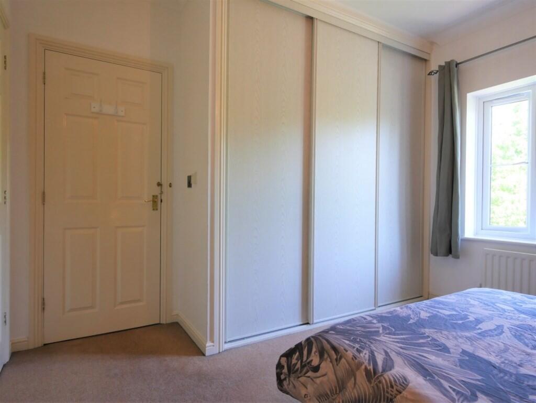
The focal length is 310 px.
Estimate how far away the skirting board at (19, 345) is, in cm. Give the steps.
Edge pixels: (10, 345), (28, 345)
True size ≈ 11.6 cm
Apparent size = 28 − 10 = 18 px
Depth = focal length × true size ÷ apparent size = 310 × 11.6 ÷ 18 = 199.8 cm
